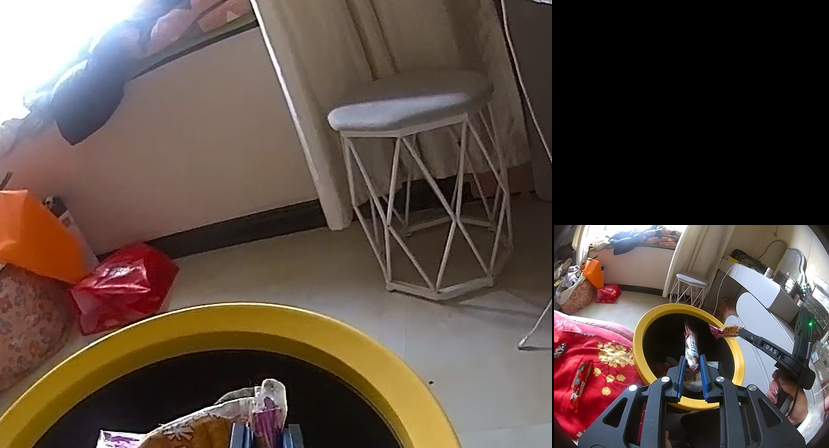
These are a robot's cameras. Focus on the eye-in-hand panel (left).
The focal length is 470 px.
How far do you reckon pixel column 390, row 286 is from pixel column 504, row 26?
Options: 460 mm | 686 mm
686 mm
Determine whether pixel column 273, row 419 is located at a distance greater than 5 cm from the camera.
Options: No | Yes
Yes
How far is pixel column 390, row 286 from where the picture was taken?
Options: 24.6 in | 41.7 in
41.7 in
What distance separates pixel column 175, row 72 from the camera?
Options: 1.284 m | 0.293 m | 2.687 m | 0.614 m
1.284 m
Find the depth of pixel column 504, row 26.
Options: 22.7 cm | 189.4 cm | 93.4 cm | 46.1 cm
93.4 cm
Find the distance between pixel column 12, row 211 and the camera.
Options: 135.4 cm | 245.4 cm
135.4 cm
